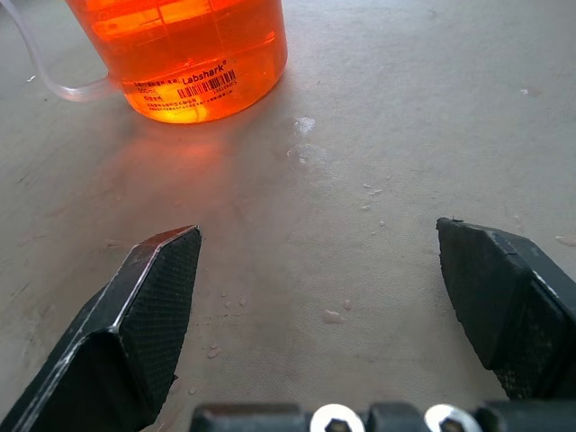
**Question:** Estimate the camera's range to the point at (480, 257). Answer in inches. Reply in plain English.
**Answer:** In camera coordinates, the point at (480, 257) has a depth of 3.1 in.

**Question:** Between the point at (530, 219) and the point at (188, 154), which is nearer the lens? Reply in plain English.
**Answer:** Between the point at (188, 154) and the point at (530, 219), the one that comes first in depth is the point at (530, 219).

**Question:** Next, the distance between the point at (530, 219) and the point at (431, 69). Answer in inches. Reply in plain English.
**Answer:** Straight-line distance, the point at (530, 219) to the point at (431, 69): 3.4 in.

**Question:** Looking at this photo, is the point at (157, 43) or the point at (213, 298) farther from where the picture was taken? Reply in plain English.
**Answer:** Given the point at (157, 43) and the point at (213, 298), the farther one from the lens is the point at (157, 43).

**Question:** Which is further into the scene, the point at (431, 69) or the point at (436, 164)? Reply in plain English.
**Answer:** Looking at the point at (431, 69) and the point at (436, 164), the one further back is the point at (431, 69).

**Question:** Any idea how far the point at (213, 298) is from the point at (188, 154), in inches? Reply in plain English.
**Answer:** The distance separating the point at (213, 298) and the point at (188, 154) is roughly 2.7 in.

